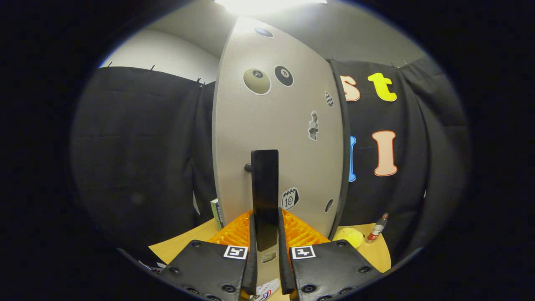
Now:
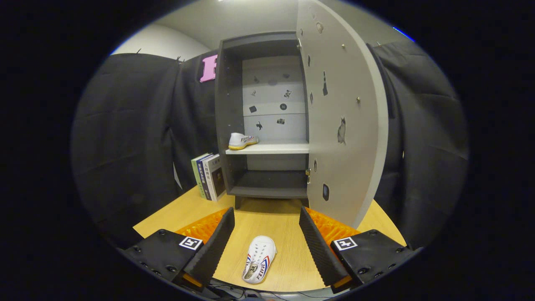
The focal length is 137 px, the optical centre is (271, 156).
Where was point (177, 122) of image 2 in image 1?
[198, 153]
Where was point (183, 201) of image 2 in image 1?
[200, 230]
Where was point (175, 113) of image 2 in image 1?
[196, 145]
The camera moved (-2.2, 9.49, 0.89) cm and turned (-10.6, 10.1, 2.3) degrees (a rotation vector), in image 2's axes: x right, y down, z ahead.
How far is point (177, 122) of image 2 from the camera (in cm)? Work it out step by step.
Same point in image 1: (198, 153)
Lens distortion: too large to triangulate
Depth by eye ≈ 60.3 cm
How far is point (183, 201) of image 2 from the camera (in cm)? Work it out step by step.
Same point in image 1: (200, 230)
Lens distortion: too large to triangulate
Depth by eye ≈ 47.3 cm
